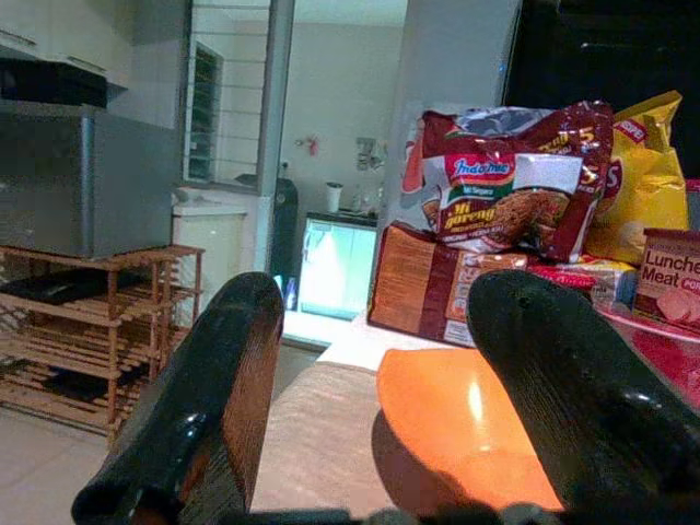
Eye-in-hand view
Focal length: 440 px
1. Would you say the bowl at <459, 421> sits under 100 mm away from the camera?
no
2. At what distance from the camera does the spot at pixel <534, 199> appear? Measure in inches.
17.4 in
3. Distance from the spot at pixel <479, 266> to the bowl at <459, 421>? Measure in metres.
0.223 m
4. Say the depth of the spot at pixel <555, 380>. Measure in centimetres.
7.2 cm
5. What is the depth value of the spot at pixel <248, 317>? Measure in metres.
0.074 m
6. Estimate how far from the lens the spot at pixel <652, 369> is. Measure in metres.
0.063 m
